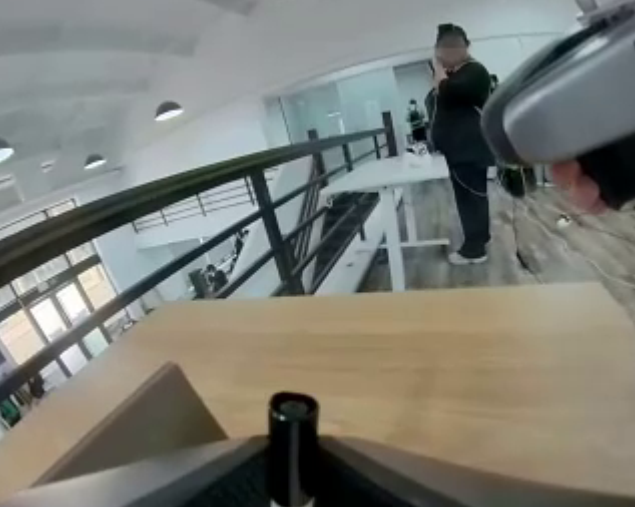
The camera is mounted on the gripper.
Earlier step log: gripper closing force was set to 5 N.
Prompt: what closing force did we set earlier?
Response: 5 N

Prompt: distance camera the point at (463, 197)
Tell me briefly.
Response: Looks like 178.4 cm.

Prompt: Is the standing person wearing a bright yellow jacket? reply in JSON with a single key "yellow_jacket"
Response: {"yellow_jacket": false}

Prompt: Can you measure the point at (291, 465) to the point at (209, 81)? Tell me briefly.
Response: Approximately 614.1 cm.

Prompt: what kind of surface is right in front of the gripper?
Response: It's a flat, light-coloured wooden tabletop.

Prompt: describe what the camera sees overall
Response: A light wood tabletop fills the foreground, with part of a gripper at the bottom edge and a grey rounded device at the upper right. Behind it, a person in dark clothes stands by a white table with a hand raised near their face. A dark metal railing runs along the left, with pendant lights and large windows beyond it.

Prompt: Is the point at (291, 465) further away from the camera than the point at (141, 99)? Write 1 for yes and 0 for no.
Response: 0

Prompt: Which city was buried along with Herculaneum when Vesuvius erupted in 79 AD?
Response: Pompeii was buried in the same eruption.

